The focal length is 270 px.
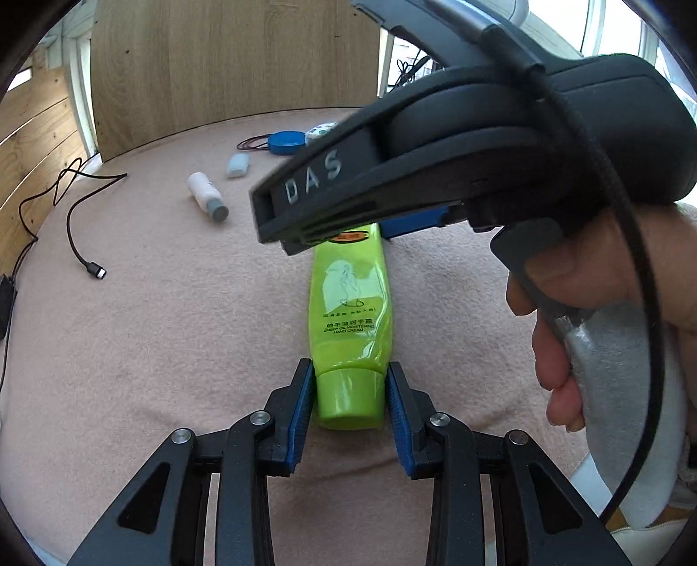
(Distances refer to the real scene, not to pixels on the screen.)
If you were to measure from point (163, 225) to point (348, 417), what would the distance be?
21.0 cm

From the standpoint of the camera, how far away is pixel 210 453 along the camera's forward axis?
0.06m

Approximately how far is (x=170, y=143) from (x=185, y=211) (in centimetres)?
23.9

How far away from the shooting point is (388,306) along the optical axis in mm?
128

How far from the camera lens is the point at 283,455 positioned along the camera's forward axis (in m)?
0.07

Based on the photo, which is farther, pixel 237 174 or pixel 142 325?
pixel 237 174

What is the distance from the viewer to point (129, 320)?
0.423ft

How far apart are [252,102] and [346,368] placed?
0.47 m

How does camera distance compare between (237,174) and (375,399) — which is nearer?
(375,399)

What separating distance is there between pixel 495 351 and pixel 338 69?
0.50m

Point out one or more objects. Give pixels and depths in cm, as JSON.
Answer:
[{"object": "green hand-cream tube", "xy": [349, 305], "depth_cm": 12.4}]

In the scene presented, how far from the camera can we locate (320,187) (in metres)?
0.06

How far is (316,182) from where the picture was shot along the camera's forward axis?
62mm

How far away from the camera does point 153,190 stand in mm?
216

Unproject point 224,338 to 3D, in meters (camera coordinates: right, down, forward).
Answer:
(-0.067, 0.022, 0.131)

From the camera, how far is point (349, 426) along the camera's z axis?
99 millimetres

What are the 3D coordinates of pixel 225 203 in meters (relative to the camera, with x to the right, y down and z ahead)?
(-0.106, -0.080, 0.202)
